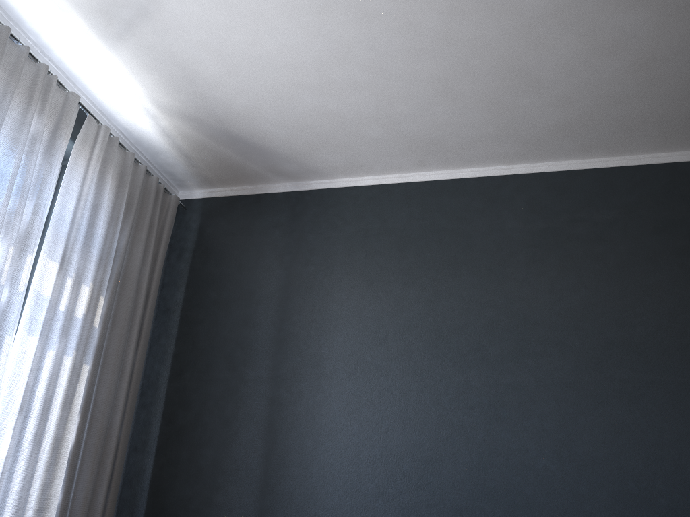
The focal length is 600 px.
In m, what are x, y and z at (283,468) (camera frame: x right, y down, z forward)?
(-0.33, 1.08, 3.22)

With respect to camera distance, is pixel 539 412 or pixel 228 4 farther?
pixel 539 412

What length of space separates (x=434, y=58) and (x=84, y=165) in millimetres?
1791

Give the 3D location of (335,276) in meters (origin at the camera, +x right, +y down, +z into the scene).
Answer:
(-0.05, 0.05, 3.60)

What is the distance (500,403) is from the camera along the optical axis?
3.08m

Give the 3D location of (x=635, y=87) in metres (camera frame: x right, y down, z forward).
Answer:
(1.41, -0.88, 2.91)

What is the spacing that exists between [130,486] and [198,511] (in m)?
0.46

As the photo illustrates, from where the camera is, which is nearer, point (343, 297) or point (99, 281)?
point (99, 281)

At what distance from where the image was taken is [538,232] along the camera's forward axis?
340 cm

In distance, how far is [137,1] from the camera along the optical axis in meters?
2.61

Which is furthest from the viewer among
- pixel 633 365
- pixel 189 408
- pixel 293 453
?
pixel 189 408

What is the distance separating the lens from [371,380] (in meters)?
3.29

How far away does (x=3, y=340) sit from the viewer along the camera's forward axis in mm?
2376

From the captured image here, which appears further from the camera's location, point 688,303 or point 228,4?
point 688,303

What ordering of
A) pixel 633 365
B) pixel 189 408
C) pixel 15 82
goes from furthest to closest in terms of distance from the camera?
pixel 189 408 → pixel 633 365 → pixel 15 82

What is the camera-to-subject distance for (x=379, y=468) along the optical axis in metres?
3.10

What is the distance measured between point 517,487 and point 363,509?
77 cm

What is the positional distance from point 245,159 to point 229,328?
41.5 inches

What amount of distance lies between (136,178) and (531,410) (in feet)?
8.14

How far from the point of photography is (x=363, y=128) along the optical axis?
3.35 m

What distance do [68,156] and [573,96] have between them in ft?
8.86

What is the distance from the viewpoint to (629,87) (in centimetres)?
291

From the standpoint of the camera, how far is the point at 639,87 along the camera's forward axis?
9.53ft
